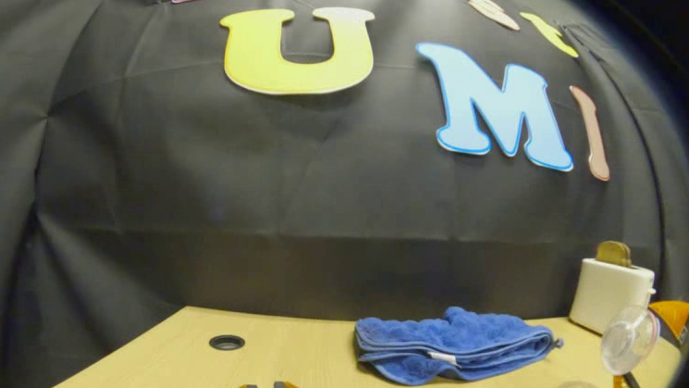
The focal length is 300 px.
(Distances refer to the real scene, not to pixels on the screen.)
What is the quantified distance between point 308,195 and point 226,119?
245 millimetres

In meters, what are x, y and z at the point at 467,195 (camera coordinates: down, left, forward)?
(-0.008, -0.257, 0.582)

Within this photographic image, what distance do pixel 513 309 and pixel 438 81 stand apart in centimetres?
59.3

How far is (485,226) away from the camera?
0.576 m

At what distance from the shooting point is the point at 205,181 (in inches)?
21.31

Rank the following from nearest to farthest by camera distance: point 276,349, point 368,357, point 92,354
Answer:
point 368,357 < point 276,349 < point 92,354

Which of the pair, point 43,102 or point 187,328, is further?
point 43,102

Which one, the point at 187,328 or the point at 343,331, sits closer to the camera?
the point at 187,328

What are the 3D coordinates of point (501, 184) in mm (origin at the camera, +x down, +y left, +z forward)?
(-42, -347, 588)

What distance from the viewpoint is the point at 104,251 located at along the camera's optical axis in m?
0.502

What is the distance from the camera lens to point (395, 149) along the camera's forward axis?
587 mm

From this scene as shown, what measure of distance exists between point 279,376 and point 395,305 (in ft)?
1.025

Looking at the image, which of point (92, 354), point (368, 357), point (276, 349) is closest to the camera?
point (368, 357)

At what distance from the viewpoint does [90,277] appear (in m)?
0.475

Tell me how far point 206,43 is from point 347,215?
56.9 centimetres

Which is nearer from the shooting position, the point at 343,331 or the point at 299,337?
the point at 299,337

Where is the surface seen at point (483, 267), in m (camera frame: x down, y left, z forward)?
(0.152, -0.304, 0.568)

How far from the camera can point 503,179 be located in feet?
1.935

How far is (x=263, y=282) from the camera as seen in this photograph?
0.557 meters

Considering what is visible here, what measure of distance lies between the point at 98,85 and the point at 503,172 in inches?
38.86

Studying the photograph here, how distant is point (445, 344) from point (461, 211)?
0.294m

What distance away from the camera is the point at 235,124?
1.839 ft

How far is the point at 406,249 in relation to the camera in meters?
0.562
